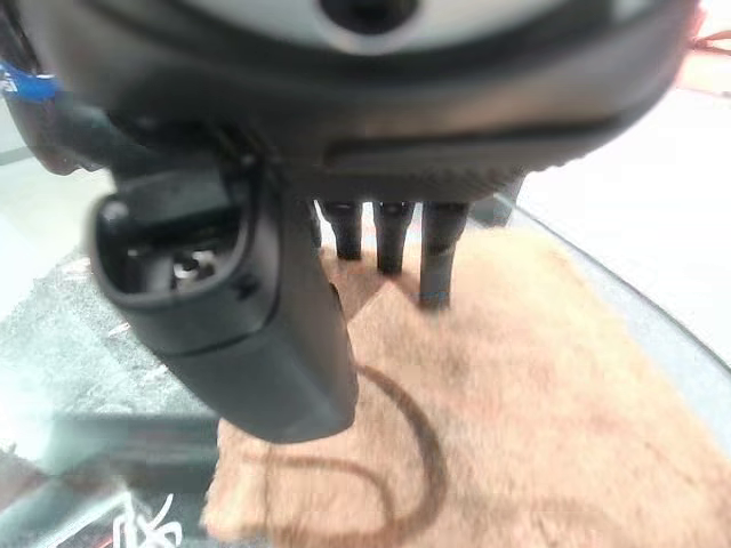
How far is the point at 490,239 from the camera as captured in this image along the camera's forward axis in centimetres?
19.8

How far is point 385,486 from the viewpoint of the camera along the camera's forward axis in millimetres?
114

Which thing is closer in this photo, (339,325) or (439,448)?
(339,325)

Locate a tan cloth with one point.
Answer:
(549, 411)

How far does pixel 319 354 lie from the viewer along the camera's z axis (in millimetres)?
71

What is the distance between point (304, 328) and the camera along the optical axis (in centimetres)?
6.4

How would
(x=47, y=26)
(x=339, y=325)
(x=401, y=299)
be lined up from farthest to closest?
(x=401, y=299) > (x=339, y=325) > (x=47, y=26)

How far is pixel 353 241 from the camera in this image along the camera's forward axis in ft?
0.527

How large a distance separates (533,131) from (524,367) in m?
0.119

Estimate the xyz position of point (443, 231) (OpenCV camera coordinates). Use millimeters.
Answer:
(29, -19, 123)

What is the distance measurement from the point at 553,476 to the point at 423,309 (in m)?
0.078

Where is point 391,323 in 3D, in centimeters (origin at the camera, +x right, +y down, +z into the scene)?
(1.3, 1.8, 15.6)

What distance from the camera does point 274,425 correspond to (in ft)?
0.242

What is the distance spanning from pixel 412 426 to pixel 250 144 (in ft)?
0.360

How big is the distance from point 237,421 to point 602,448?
135 mm

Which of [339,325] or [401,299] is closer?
[339,325]

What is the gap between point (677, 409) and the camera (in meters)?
0.143

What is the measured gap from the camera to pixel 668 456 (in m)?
0.130
